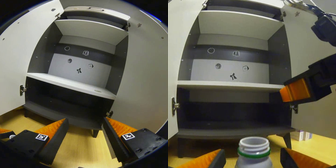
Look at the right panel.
Let me know the depth of the grey cabinet at pixel column 234, row 85. Write numbers in words.
Forty-one centimetres
Need to know how much deeper the spot at pixel column 273, row 27 is than the spot at pixel column 313, row 47. Write numbers in words.
Twenty-eight centimetres
Of the two, the spot at pixel column 229, row 33 and the spot at pixel column 313, row 36, which is closest to the camera?
The spot at pixel column 313, row 36
How far does the camera sit from the spot at pixel column 297, row 21? Write numbers in words.
Forty-four centimetres
How far apart, point to point, are the spot at pixel column 229, row 33 and the grey cabinet at pixel column 234, row 85? Write numbers in words.
Fifty-two centimetres
Tell me how far it is between the spot at pixel column 325, row 166 and the spot at pixel column 313, row 47. Write numbers in words.
Forty-one centimetres
Is it the case that the spot at pixel column 325, row 166 is closer to the camera than the spot at pixel column 182, row 154? Write 1 for yes and 0 for no.
1
